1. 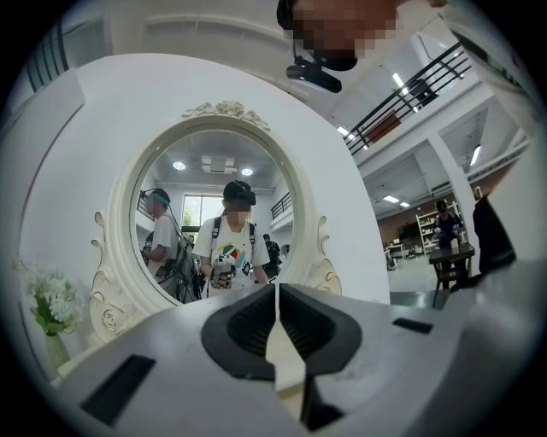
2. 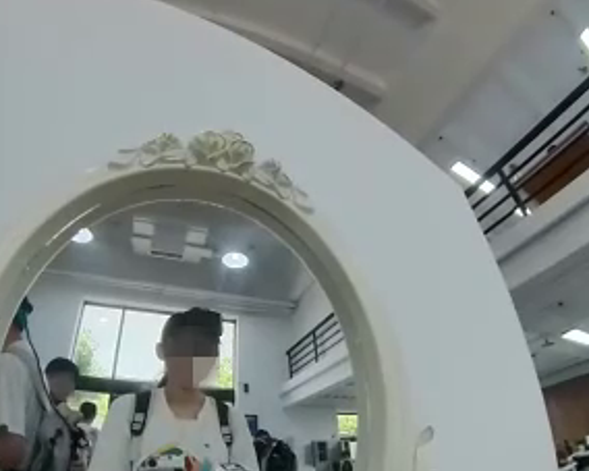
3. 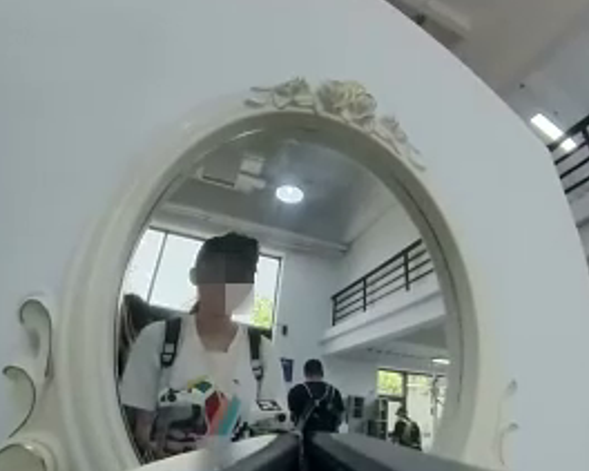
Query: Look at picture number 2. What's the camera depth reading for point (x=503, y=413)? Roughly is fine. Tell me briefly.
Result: The photo places point (x=503, y=413) at a depth of 50 centimetres.
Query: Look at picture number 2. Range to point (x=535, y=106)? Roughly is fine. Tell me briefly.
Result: Point (x=535, y=106) appears at a camera distance of 425 centimetres.
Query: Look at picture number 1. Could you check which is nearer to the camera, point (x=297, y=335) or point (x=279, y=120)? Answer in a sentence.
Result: Comparing point (x=297, y=335) with point (x=279, y=120), the nearer to the camera is point (x=297, y=335).
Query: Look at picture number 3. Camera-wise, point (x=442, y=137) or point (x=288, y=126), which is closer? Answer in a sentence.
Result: From the camera's viewpoint, the closer of point (x=442, y=137) and point (x=288, y=126) is point (x=288, y=126).
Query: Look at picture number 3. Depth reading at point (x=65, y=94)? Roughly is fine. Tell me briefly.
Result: Measured from the camera, point (x=65, y=94) is 39 centimetres away.
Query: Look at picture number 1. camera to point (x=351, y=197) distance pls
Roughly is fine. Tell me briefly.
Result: The depth of point (x=351, y=197) is 60 centimetres.
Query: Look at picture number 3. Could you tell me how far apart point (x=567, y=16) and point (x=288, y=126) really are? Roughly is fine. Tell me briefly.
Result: From point (x=567, y=16) to point (x=288, y=126) it is 499 centimetres.
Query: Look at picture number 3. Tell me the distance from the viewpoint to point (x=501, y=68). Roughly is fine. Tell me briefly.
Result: Point (x=501, y=68) is at a depth of 399 centimetres.
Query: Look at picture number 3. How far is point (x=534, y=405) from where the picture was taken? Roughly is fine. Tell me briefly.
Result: The camera is separated from point (x=534, y=405) by 45 centimetres.
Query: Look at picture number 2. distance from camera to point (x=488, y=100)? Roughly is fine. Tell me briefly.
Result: Along the camera's viewing axis, point (x=488, y=100) is 432 centimetres out.
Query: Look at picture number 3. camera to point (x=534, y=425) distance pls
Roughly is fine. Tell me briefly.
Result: The camera sees point (x=534, y=425) at a depth of 43 centimetres.
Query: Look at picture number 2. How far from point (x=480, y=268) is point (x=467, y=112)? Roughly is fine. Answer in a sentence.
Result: A straight line from point (x=467, y=112) to point (x=480, y=268) would be 462 centimetres long.
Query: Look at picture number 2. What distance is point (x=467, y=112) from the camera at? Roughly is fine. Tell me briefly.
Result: The camera is separated from point (x=467, y=112) by 448 centimetres.
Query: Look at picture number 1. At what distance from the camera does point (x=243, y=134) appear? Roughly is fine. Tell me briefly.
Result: Along the camera's viewing axis, point (x=243, y=134) is 43 centimetres out.
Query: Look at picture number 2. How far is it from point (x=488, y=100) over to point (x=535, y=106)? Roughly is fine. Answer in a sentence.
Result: The direct distance between point (x=488, y=100) and point (x=535, y=106) works out to 84 centimetres.
